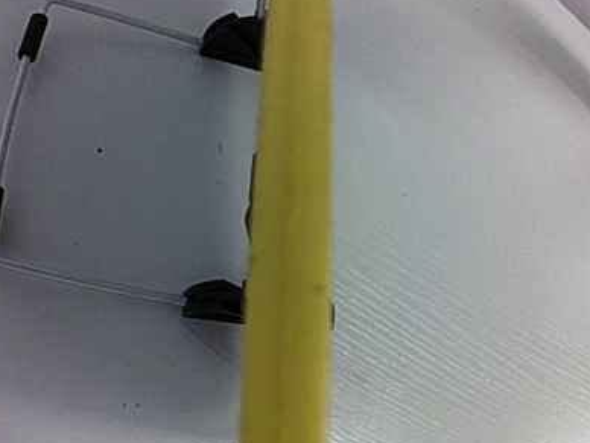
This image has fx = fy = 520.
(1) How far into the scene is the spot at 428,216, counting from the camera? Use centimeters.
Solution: The depth is 32.8 cm.
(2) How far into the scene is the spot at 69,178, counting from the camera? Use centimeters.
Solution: The depth is 24.1 cm.
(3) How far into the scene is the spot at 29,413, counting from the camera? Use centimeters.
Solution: The depth is 19.6 cm.
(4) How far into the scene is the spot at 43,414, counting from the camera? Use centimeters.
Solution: The depth is 19.8 cm.
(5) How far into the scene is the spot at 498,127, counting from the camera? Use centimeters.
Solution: The depth is 39.8 cm.
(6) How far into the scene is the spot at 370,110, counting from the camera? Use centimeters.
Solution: The depth is 34.2 cm.
